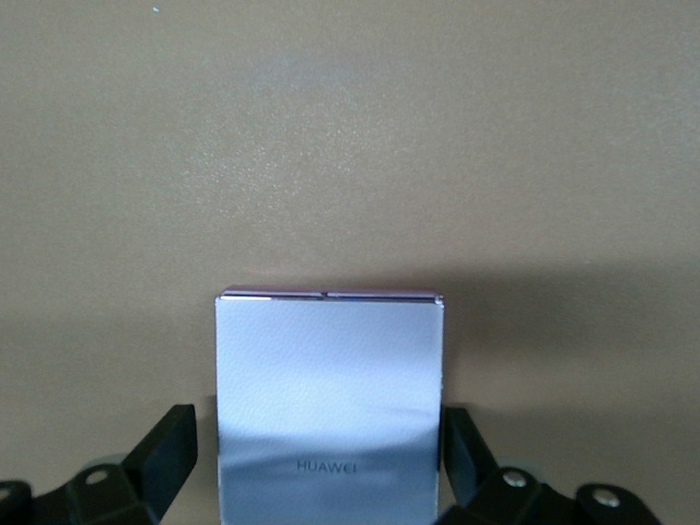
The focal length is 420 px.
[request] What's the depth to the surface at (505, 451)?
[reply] 15 cm
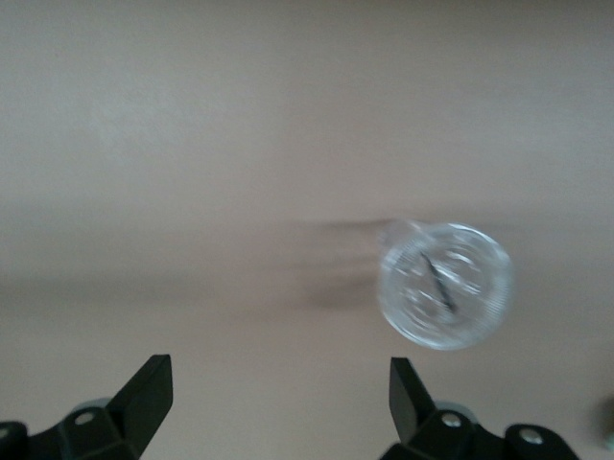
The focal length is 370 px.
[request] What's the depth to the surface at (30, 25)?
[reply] 37 cm
